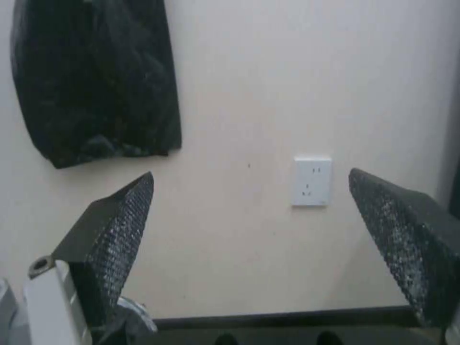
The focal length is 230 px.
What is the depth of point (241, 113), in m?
0.53
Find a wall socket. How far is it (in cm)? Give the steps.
Position in the image: (312, 180)
Edge pixels: (291, 180), (331, 181)
Size in the image = √((331 − 291)² + (181 − 180)²) = 40 px
True size ≈ 10.2 cm
Depth = focal length × true size ÷ size in the image = 230 × 10.2 ÷ 40 = 58.6 cm
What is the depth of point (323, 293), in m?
0.68
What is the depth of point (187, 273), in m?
0.63
